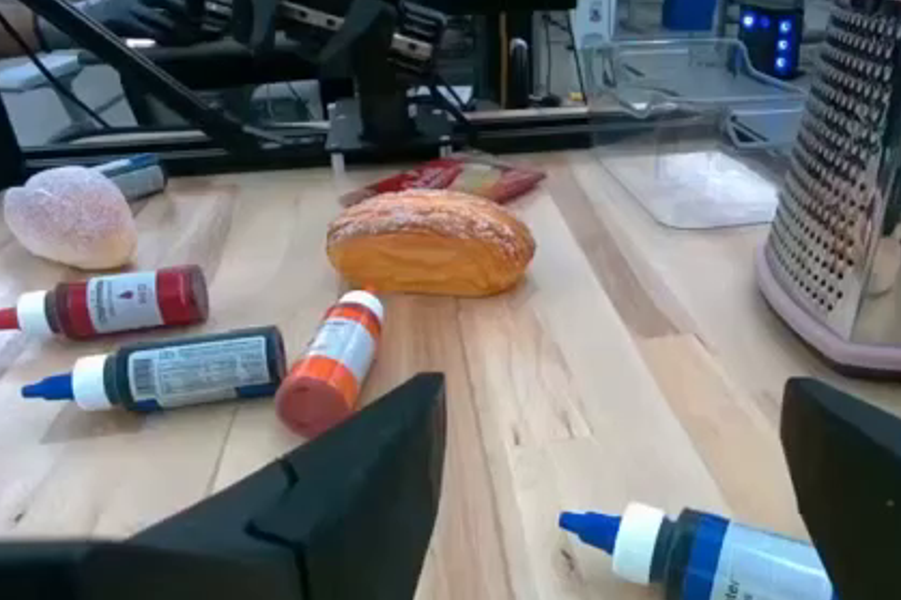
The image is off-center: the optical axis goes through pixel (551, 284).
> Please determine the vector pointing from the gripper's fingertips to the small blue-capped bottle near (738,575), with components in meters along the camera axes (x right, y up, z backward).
0.052, -0.078, -0.124
